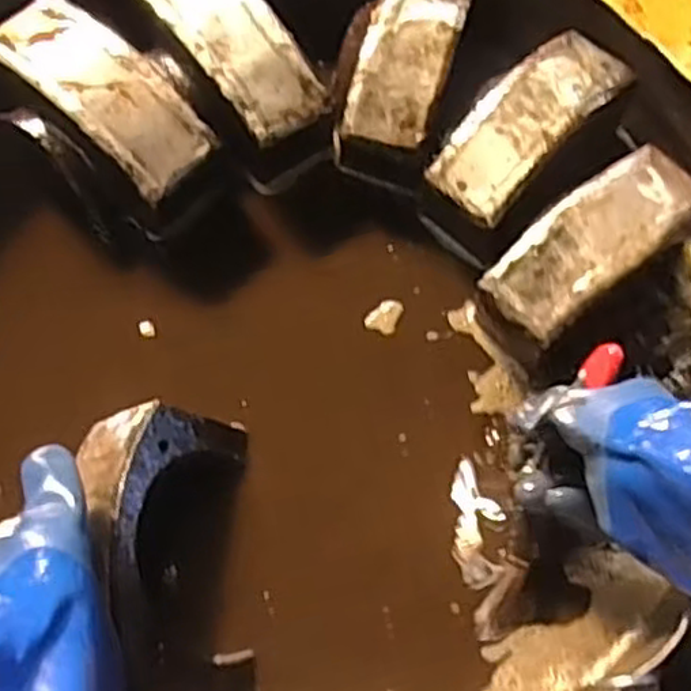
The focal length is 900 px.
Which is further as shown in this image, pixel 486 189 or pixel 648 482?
pixel 486 189

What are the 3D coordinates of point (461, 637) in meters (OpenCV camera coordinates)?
(0.070, 0.176, 0.534)

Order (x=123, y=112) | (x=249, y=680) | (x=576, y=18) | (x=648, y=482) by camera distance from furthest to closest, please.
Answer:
(x=576, y=18), (x=123, y=112), (x=249, y=680), (x=648, y=482)

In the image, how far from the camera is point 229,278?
624mm

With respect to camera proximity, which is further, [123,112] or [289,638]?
[123,112]

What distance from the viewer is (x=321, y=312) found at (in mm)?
616

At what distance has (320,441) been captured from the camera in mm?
578

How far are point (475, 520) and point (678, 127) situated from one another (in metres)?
0.317

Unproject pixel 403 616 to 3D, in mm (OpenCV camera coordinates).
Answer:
(35, 164, 537)

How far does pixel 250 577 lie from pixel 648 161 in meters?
0.373

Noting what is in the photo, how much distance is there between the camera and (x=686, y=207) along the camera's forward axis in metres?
0.575

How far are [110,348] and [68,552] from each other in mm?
216

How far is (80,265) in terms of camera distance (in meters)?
0.632

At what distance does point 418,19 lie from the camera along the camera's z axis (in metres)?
0.624

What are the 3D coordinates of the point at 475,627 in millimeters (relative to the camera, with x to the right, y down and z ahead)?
(79, 171, 538)

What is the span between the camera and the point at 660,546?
0.437 metres

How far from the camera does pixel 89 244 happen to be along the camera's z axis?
0.638 metres

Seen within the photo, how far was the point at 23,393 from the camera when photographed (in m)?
0.591

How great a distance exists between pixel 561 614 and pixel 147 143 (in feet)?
1.304

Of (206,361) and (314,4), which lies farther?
(314,4)

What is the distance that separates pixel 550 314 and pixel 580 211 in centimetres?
7.0

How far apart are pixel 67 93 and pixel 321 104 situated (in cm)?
16.4

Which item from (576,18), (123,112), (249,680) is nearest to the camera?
(249,680)
